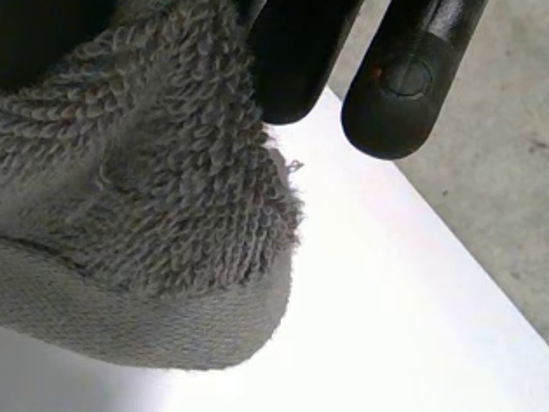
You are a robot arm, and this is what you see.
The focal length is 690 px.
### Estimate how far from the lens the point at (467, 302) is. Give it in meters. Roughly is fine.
0.57 m.

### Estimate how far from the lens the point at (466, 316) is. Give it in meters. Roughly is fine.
0.55 m.

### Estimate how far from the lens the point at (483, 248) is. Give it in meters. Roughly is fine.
0.67 m.

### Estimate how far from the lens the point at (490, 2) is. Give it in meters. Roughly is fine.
0.61 m.

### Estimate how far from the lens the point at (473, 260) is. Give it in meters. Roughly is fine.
0.65 m.

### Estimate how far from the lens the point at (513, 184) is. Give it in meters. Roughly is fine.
0.65 m.

